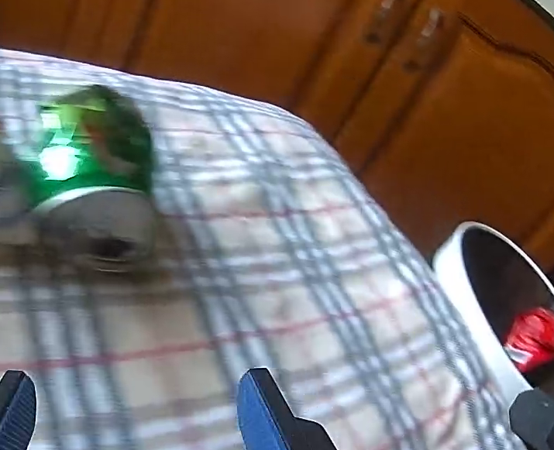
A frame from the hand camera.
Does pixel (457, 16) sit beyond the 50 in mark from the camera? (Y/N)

N

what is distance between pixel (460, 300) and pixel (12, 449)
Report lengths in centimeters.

~31.6 cm

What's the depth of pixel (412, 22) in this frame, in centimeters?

~66.4 cm

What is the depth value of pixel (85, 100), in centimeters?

~20.4 cm

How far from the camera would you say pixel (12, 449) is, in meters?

~0.082 m

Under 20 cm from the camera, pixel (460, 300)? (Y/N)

N

